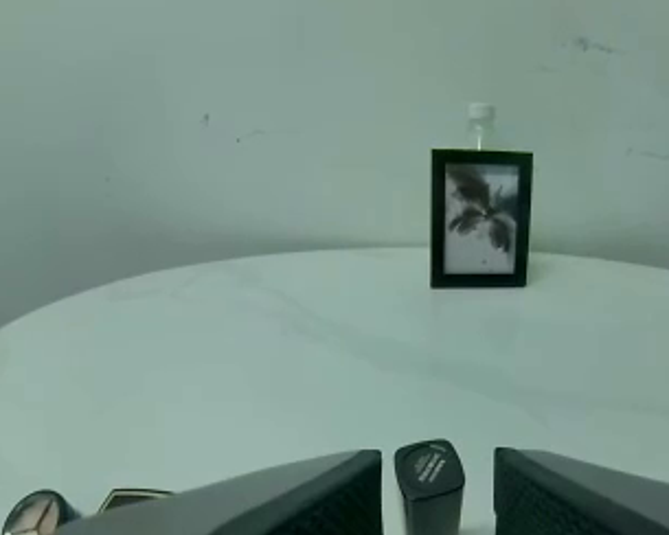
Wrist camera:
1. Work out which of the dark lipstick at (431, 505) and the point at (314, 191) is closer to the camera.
Looks like the dark lipstick at (431, 505).
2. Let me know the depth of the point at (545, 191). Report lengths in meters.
0.421 m.
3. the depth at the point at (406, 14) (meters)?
Depth: 0.397 m.
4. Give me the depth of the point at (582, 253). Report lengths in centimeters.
Roughly 42.8 cm from the viewpoint.
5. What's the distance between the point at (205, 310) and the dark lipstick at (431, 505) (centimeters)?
~34.2 cm
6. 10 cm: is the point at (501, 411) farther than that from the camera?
Yes
